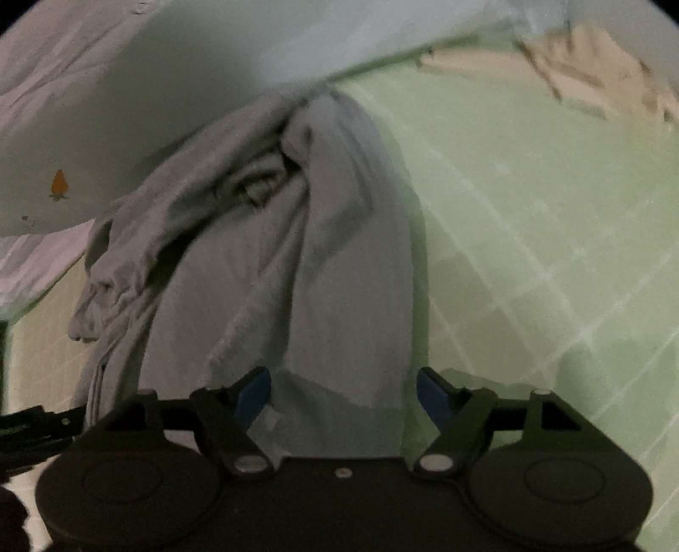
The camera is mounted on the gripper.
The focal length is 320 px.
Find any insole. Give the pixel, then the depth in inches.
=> No insole in this image
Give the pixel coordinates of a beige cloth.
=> (573, 72)
